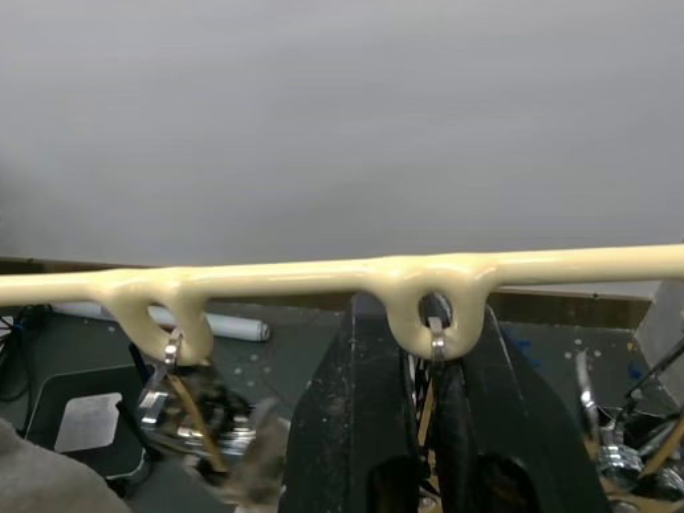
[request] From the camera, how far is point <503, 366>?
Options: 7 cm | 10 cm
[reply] 7 cm
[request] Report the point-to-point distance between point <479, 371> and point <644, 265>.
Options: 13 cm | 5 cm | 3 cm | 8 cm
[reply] 3 cm
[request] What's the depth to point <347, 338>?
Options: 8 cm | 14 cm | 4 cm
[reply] 8 cm
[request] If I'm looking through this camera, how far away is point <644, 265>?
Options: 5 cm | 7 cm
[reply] 7 cm
